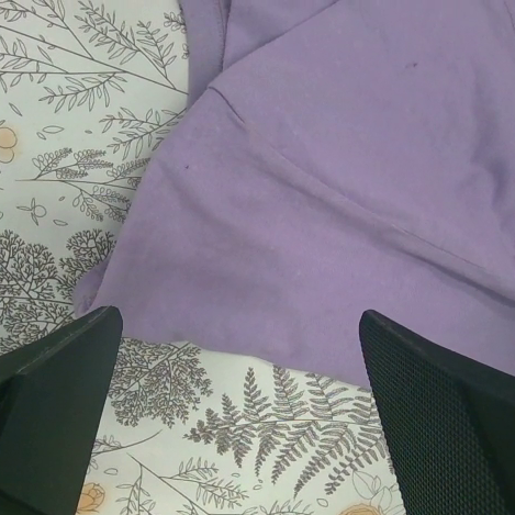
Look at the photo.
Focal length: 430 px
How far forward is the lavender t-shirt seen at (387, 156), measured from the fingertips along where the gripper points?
About 4.7 in
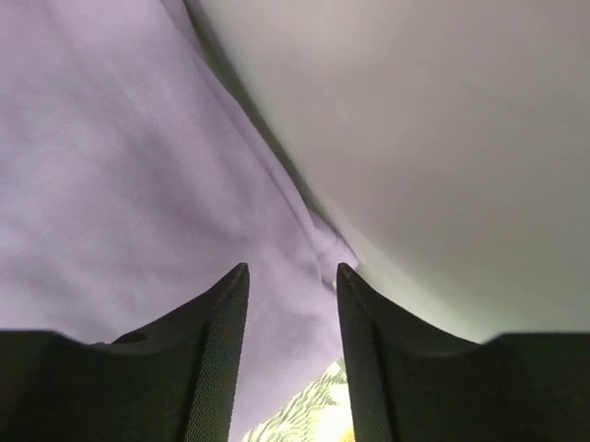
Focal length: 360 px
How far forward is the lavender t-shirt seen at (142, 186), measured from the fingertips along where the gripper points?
About 1.5 in
